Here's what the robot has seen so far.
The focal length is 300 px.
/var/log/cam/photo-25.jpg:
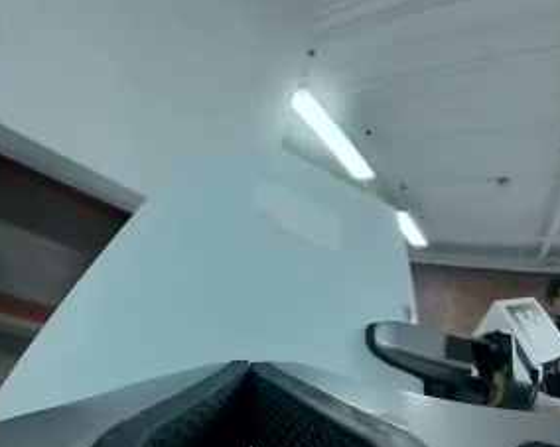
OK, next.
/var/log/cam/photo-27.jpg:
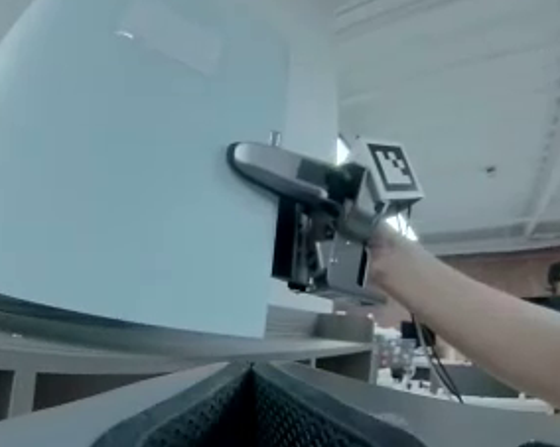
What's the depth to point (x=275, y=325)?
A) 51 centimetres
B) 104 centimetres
A) 51 centimetres
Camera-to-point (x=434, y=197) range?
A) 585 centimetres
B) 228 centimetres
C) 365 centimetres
C) 365 centimetres
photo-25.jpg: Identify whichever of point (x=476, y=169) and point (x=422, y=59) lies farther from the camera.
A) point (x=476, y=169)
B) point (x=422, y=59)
A) point (x=476, y=169)
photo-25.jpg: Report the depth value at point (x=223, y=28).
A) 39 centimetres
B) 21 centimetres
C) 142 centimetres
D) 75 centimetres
D) 75 centimetres
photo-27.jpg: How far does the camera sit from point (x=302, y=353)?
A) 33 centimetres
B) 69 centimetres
A) 33 centimetres
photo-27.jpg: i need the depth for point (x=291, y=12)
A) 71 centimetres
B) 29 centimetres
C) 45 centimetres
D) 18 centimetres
A) 71 centimetres
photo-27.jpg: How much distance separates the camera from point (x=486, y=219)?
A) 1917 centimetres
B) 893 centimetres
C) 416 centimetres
C) 416 centimetres
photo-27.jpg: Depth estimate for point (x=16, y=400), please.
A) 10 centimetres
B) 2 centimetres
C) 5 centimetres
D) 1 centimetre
A) 10 centimetres
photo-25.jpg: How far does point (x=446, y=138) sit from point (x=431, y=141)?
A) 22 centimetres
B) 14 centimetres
B) 14 centimetres
